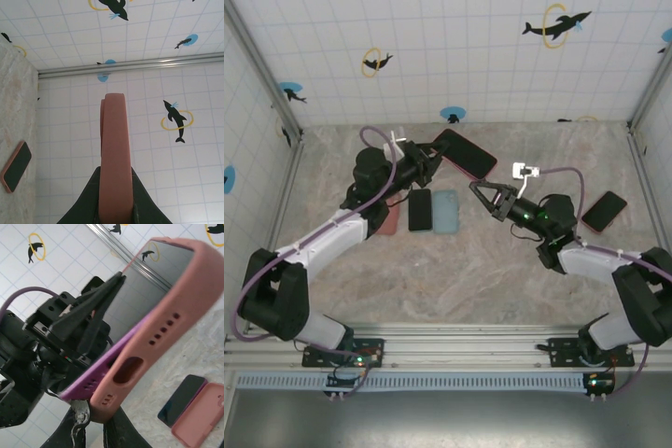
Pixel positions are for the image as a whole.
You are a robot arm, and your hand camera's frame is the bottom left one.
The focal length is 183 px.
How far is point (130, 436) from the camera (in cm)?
5.5
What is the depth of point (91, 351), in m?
0.180
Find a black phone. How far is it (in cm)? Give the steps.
Location: (181, 399)
Edge pixels: (163, 421), (199, 376)
Size in pixels = sqrt((199 - 163)**2 + (421 - 376)**2) = 58 px
Real size ~ 14.6 cm
Distance from the camera = focal length * real size / size in pixels = 183 * 14.6 / 58 = 46.1 cm
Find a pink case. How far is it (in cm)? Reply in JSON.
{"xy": [183, 303], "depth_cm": 4.9}
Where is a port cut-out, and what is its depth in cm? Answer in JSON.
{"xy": [128, 370], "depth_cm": 6.3}
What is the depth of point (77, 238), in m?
0.753
